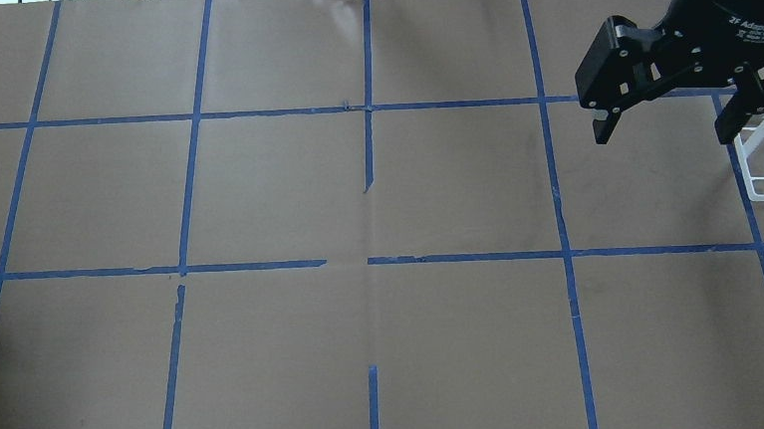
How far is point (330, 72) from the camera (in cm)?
101.1
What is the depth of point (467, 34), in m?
1.03
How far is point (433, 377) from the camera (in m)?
0.81
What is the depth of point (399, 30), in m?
1.04
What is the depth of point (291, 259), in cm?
89.3
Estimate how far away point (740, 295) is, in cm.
83.6
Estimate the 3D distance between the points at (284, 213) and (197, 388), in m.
0.25
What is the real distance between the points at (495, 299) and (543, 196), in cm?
15.8
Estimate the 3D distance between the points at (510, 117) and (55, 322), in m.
0.66
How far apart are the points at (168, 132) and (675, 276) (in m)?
0.70
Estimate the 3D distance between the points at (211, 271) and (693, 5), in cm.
64.4
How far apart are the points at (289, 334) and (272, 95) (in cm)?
36.5
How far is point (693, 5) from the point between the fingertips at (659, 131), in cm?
14.1
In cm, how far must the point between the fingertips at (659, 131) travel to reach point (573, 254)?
36.0
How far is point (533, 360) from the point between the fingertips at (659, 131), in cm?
36.1
